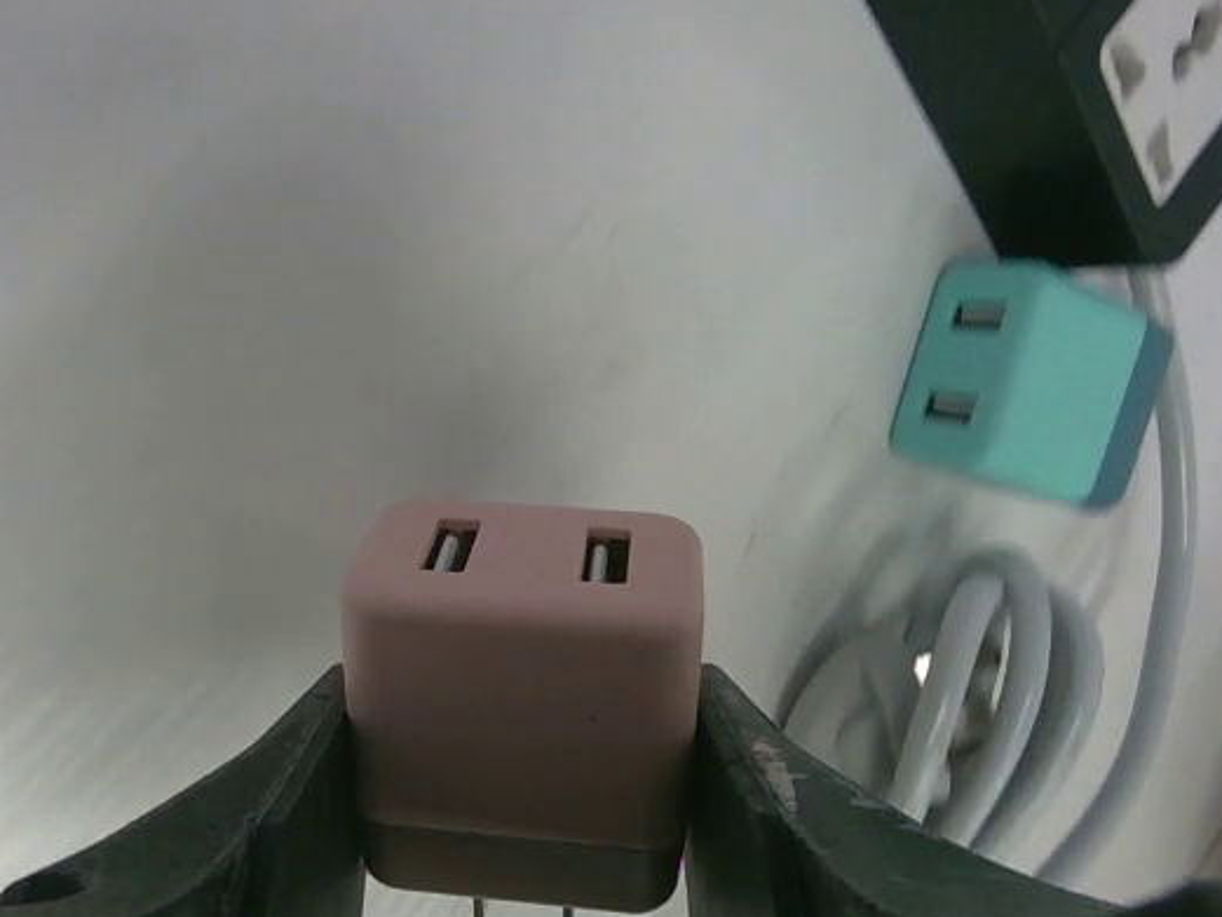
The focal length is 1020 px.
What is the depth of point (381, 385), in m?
0.152
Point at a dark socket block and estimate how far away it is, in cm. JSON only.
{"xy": [1089, 99], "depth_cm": 16.9}
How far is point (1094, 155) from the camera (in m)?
0.175
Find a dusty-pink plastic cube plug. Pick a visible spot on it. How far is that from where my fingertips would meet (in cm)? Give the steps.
Where the fingertips would meet: at (527, 686), depth: about 14.9 cm
Dusty-pink plastic cube plug: at (524, 674), depth: about 10.9 cm
Ahead = object depth - fingertip depth = 10.9 - 14.9 = -4.0 cm
Right of the fingertips: about 0.0 cm
Down from the fingertips: about -0.6 cm
Straight-line distance = sqrt(ahead^2 + right^2 + down^2) = sqrt((-4.0)^2 + 0.0^2 + (-0.6)^2) = 4.0 cm
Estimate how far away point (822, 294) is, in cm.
18.9
